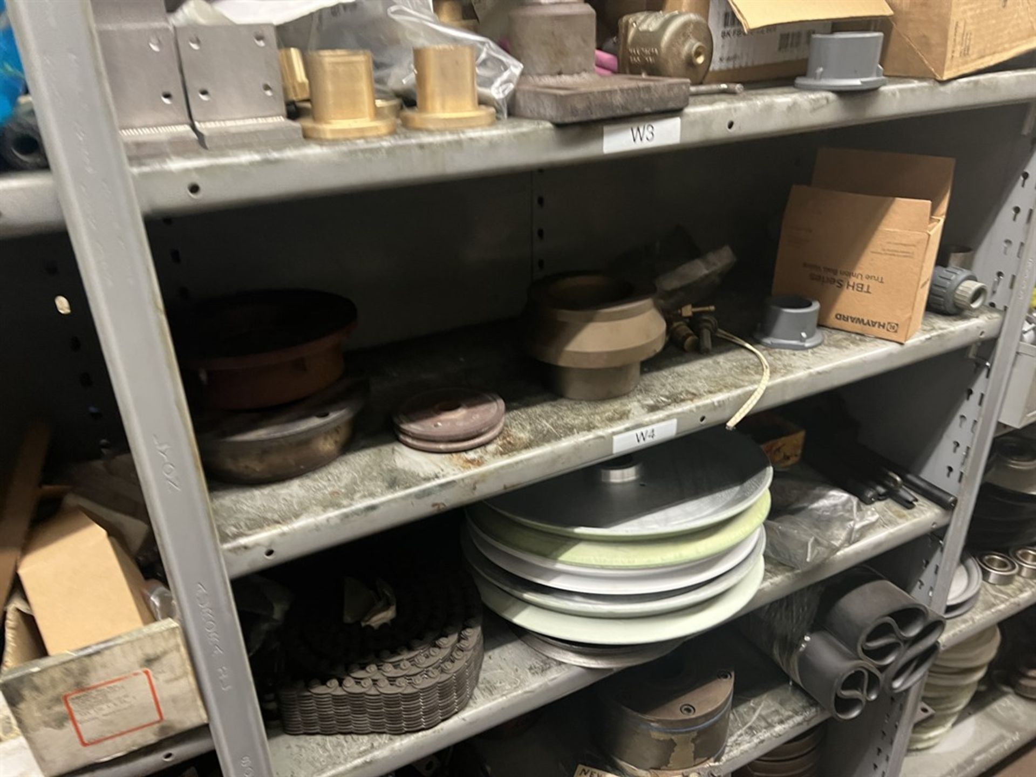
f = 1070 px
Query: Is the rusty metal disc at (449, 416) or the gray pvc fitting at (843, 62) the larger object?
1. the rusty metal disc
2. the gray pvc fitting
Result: 1
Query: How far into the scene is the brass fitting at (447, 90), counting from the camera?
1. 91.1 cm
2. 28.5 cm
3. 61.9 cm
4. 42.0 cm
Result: 1
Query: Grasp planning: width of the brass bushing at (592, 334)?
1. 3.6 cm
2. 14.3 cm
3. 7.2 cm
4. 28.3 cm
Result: 2
